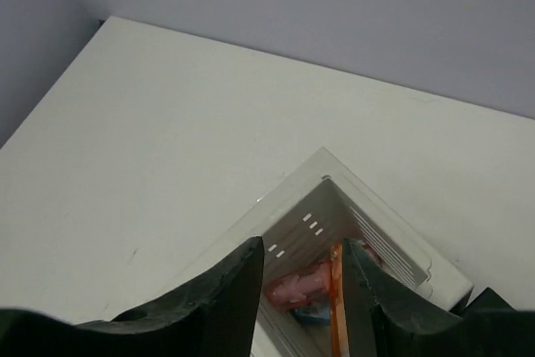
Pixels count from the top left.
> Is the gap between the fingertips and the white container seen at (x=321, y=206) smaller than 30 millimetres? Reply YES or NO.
NO.
